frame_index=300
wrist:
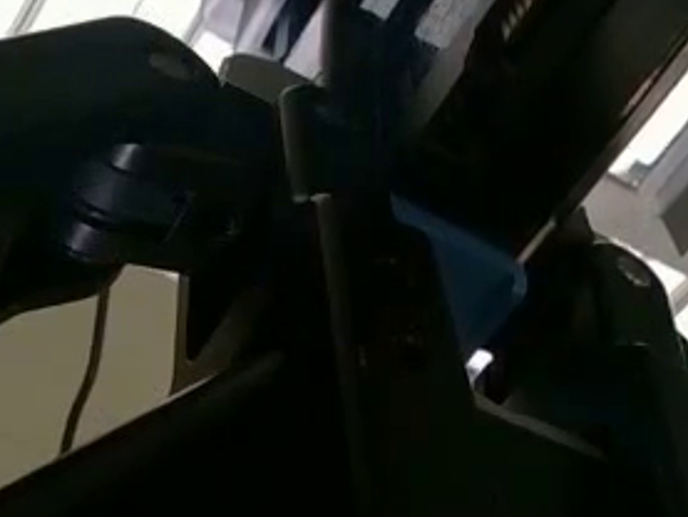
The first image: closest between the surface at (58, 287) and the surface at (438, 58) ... the surface at (58, 287)
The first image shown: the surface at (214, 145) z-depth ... 10.7 cm
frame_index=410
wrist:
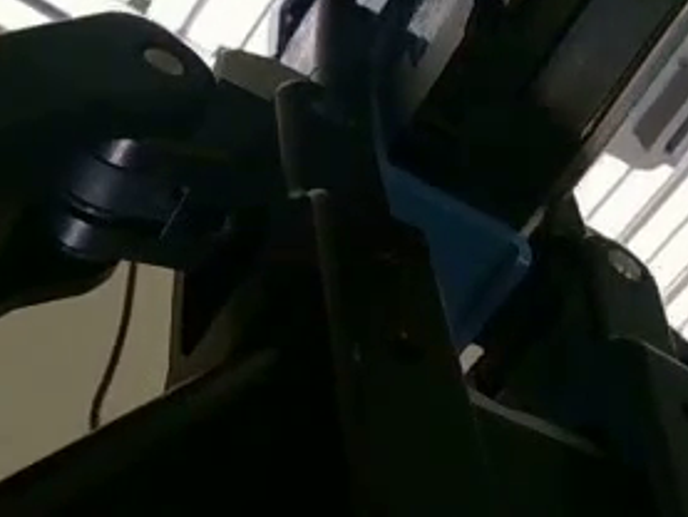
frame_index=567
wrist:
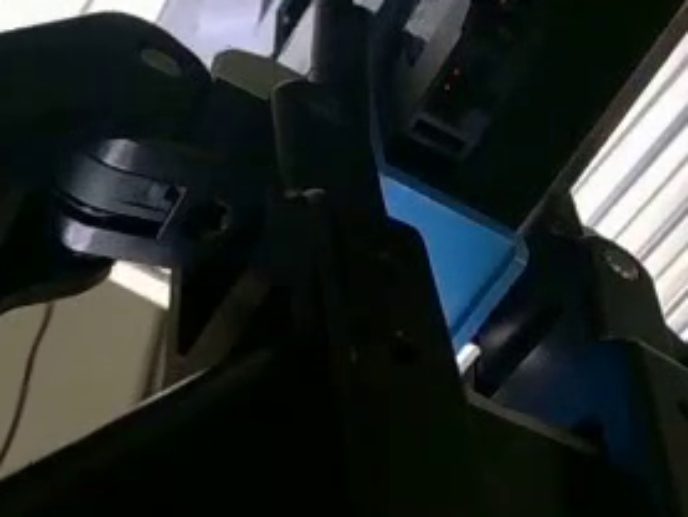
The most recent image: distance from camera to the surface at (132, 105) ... 10.2 cm
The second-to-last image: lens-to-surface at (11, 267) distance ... 10.2 cm
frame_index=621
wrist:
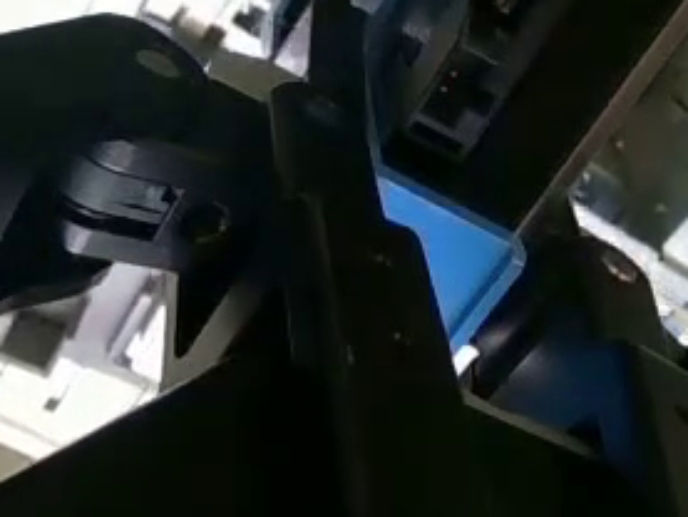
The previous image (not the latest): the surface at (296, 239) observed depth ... 9.6 cm
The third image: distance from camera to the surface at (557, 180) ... 13.3 cm
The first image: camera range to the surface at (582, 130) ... 12.0 cm
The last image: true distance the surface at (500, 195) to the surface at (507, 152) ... 0.6 cm
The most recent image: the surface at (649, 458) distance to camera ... 9.0 cm
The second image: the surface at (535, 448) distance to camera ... 9.2 cm
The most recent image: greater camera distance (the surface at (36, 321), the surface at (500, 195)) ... the surface at (36, 321)
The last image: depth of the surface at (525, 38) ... 12.8 cm
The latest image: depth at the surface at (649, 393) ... 9.7 cm
